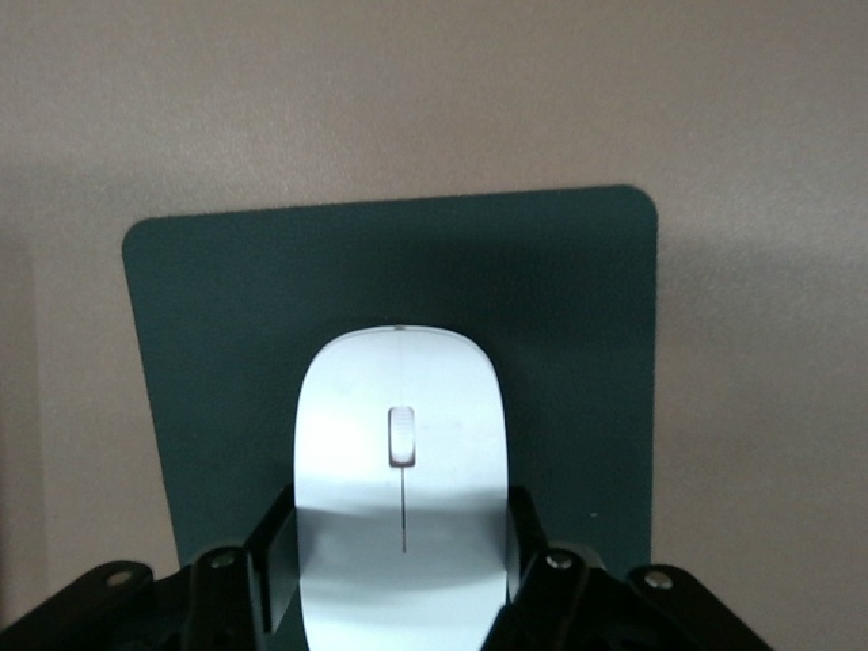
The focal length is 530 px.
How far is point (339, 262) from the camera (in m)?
0.162
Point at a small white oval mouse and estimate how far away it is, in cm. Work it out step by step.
Position in the image: (399, 461)
Edge pixels: (294, 488), (506, 488)
Size in the image = 506 - 294 = 212 px
Physical size ≈ 5.5 cm
Depth = focal length · physical size / size in the image = 530 · 5.5 / 212 = 13.8 cm
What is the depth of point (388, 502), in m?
0.136
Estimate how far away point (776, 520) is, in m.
0.179
